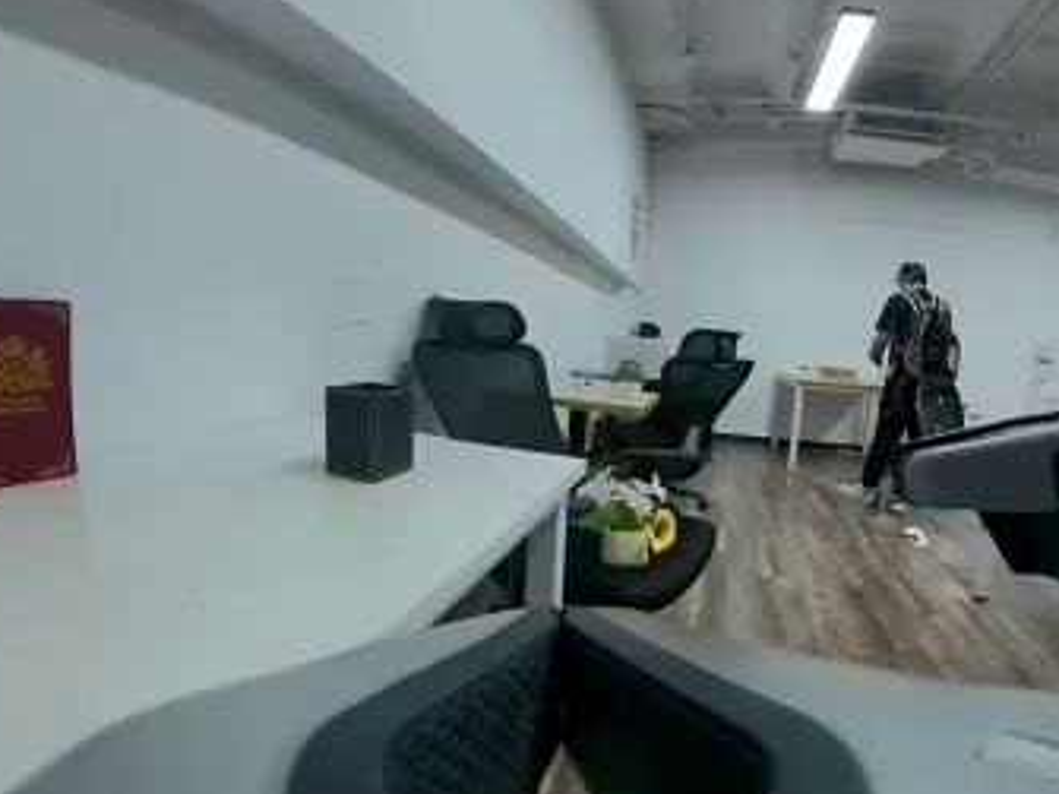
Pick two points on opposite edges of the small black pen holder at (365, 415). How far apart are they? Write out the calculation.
Actual size: about 11.3 cm
Opposite edges: (327, 433), (412, 433)
Size in pixels = 412 - 327 = 85 px
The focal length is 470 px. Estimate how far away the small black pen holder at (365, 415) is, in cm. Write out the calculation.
Distance from the camera = focal length * actual size / size in pixels = 470 * 11.3 / 85 = 62.5 cm
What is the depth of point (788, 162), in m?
4.29
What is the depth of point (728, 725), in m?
0.06
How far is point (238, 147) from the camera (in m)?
0.71
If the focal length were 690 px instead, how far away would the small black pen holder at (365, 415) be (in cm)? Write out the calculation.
Distance from the camera = focal length * actual size / size in pixels = 690 * 11.3 / 85 = 91.7 cm
